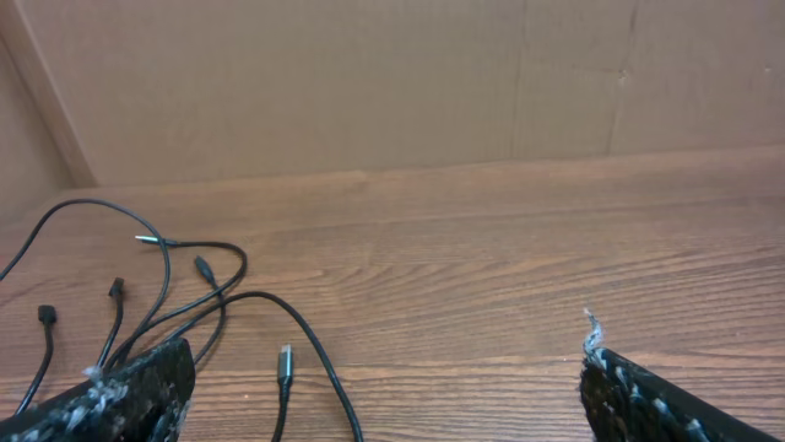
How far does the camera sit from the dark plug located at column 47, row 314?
Somewhere near 36.5 centimeters.
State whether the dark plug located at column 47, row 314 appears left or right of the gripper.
Should be left.
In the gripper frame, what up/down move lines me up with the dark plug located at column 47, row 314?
Move the gripper 16.5 centimeters down.
